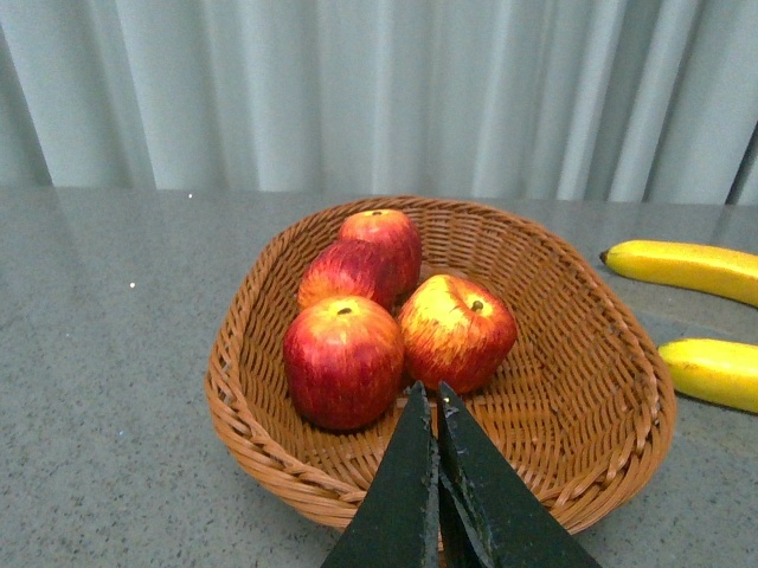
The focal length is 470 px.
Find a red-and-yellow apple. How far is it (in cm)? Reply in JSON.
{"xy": [344, 343], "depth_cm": 23.8}
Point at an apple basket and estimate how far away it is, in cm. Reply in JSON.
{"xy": [577, 407], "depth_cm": 26.6}
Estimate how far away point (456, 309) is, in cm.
26.0
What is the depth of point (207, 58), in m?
0.610
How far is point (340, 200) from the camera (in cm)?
64.3
